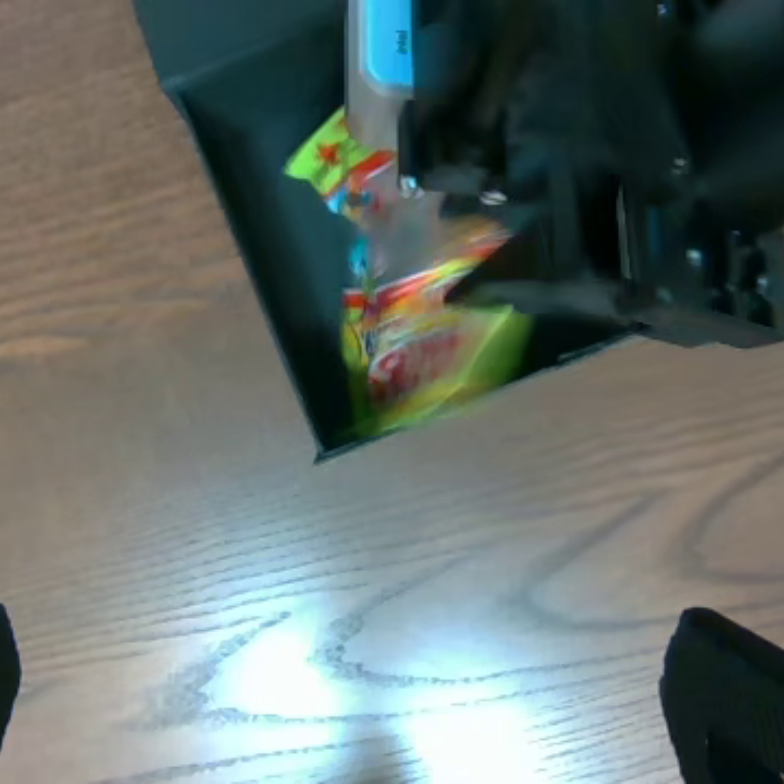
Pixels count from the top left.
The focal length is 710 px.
How far off is the box located at (245,53) from the hand's fingertips? Give it in cm. Tell me briefly.
Right now, the box located at (245,53) is 28.4 centimetres from the gripper tips.

